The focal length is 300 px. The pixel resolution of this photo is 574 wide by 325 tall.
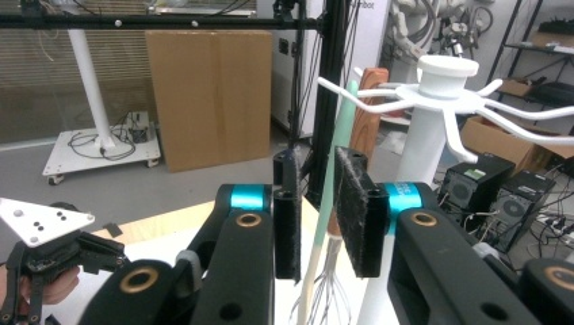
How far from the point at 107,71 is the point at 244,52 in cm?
107.1

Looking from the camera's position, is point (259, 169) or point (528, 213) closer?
point (528, 213)

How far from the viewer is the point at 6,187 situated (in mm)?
1743

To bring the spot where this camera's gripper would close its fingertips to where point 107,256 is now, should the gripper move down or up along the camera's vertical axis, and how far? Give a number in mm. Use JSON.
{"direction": "down", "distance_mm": 115}

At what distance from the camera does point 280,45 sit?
223.1 cm

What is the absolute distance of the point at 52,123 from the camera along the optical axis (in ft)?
7.163

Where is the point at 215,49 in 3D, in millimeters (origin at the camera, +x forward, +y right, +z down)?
(1732, -421, -662)

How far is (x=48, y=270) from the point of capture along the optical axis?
1.081ft

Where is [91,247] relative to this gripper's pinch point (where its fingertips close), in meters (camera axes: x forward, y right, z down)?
(0.257, -0.257, 0.102)

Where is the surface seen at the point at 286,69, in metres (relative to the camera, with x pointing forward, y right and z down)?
(2.246, -0.008, -0.702)

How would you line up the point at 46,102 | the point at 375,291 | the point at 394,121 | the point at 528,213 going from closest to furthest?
the point at 375,291 < the point at 528,213 < the point at 46,102 < the point at 394,121

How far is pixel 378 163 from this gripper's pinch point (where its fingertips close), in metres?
2.283

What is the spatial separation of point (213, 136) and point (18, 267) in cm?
171.5

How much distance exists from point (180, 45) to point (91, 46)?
835 millimetres

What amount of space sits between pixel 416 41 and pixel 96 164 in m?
2.699

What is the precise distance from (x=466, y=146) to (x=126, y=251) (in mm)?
2559

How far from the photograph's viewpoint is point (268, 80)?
1.979 metres

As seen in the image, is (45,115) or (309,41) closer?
(309,41)

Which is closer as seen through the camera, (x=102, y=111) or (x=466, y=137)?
(x=102, y=111)

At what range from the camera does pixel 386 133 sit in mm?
2703

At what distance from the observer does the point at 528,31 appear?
8.290 ft

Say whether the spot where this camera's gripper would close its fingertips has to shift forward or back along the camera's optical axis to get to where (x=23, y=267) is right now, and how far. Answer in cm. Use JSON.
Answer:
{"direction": "forward", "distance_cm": 20.6}

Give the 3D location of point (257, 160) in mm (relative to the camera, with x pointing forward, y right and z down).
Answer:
(2177, -217, -9)

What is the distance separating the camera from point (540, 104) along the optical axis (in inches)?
93.90

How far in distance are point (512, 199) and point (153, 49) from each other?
1974mm

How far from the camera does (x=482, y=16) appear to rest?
2718mm

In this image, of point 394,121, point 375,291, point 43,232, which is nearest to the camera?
point 375,291
